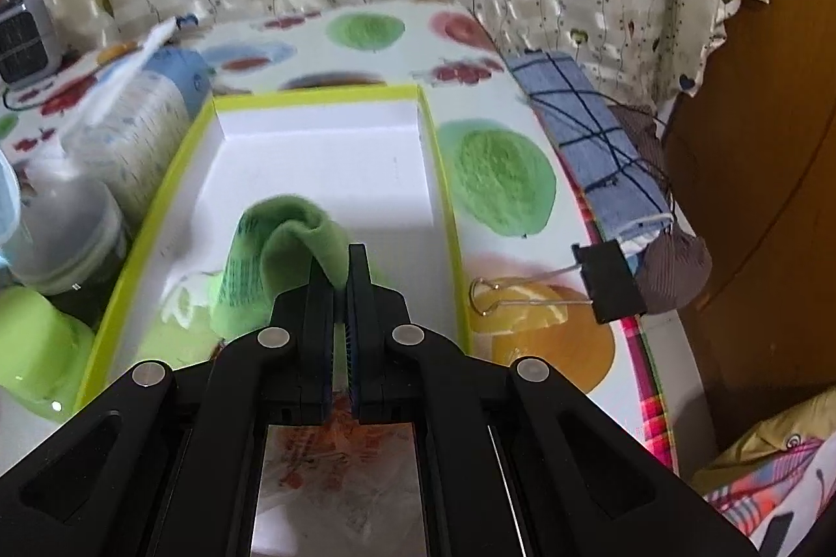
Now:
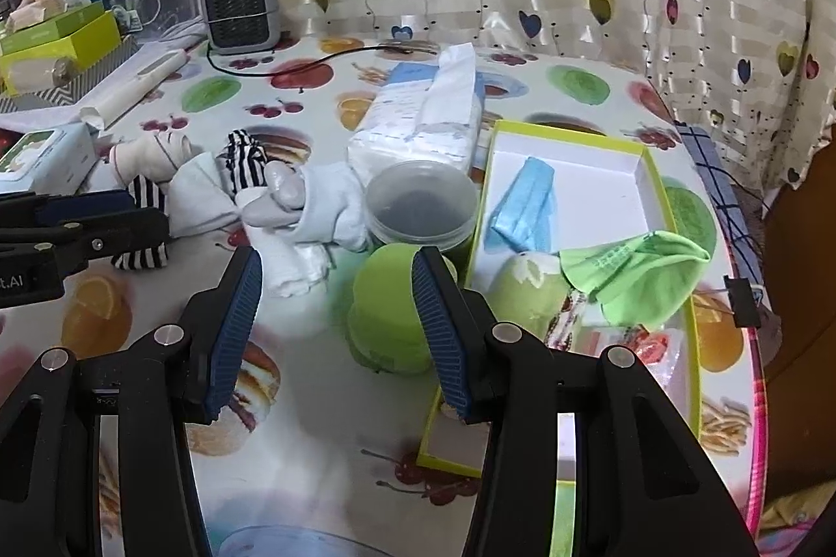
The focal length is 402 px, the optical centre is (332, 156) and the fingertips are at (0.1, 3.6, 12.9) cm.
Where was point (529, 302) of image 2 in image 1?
[178, 349]
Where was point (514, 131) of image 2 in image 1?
[240, 107]
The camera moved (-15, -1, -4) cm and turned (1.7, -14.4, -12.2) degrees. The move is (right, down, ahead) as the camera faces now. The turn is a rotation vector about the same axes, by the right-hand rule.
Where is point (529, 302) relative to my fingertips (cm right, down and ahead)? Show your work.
Match in image 1: (178, 349)
Lens distortion: too large to triangulate
Depth by eye ≈ 18.9 cm
Right of the camera ≈ 10.7 cm
Down from the camera ≈ 8.0 cm
From the fingertips = (right, down, depth) - fingertips = (10.7, 8.0, 18.9) - (0.1, 3.6, 12.9) = (10.6, 4.4, 6.0) cm
Between the fingers? no
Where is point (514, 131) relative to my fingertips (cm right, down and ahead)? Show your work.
Match in image 1: (240, 107)
Lens distortion: too large to triangulate
Depth by eye ≈ 33.0 cm
Right of the camera ≈ 16.1 cm
Down from the camera ≈ -2.2 cm
From the fingertips = (right, down, depth) - fingertips = (16.1, -2.2, 33.0) - (0.1, 3.6, 12.9) = (16.0, -5.8, 20.1) cm
Between the fingers? no
